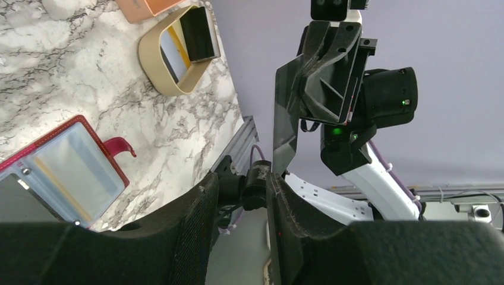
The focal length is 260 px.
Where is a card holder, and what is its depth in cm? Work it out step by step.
Location: (65, 166)
Opposite edges: (34, 142), (117, 195)
Size in pixels = sqrt((117 - 34)^2 + (195 - 142)^2) = 98 px
Real size ≈ 10.0 cm
Depth = focal length * real size / size in pixels = 260 * 10.0 / 98 = 26.5 cm
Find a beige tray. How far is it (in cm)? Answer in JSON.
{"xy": [154, 67], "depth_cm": 37.1}
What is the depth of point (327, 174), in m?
0.827
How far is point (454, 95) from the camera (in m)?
0.623
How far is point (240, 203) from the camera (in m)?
0.499
